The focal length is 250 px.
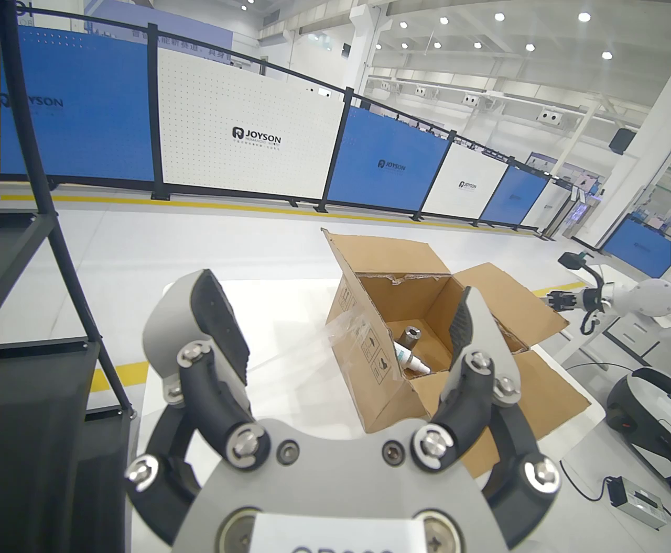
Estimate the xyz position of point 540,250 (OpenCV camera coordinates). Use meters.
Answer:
(3.188, -0.418, 3.906)

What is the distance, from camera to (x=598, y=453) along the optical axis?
3.711 feet

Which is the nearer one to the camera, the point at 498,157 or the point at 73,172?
the point at 73,172

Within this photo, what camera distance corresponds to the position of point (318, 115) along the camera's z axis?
7.107 ft

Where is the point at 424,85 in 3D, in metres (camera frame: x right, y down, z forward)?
(1.886, -4.366, 5.527)

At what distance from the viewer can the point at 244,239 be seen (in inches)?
75.28

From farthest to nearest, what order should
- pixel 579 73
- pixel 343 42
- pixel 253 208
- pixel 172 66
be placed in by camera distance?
pixel 343 42 → pixel 579 73 → pixel 253 208 → pixel 172 66

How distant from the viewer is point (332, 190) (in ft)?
8.84

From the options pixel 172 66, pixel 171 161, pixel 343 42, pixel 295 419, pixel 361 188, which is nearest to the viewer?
pixel 295 419

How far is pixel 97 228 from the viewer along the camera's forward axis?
155.9cm

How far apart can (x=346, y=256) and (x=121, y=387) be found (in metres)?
0.81

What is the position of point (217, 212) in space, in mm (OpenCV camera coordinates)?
(-1071, -557, 2133)

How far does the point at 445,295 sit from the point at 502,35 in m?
6.81

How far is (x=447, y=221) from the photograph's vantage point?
12.246 ft

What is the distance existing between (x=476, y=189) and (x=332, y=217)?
87.91 inches

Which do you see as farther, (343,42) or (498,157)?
(343,42)

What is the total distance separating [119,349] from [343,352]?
1.06 metres

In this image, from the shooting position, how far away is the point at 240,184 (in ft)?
7.45

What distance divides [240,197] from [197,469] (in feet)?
7.87

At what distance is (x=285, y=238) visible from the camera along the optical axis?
209.8 centimetres

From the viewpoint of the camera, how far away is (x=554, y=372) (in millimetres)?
405

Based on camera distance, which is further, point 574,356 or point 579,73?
point 579,73

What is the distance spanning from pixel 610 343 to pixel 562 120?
483.9 centimetres
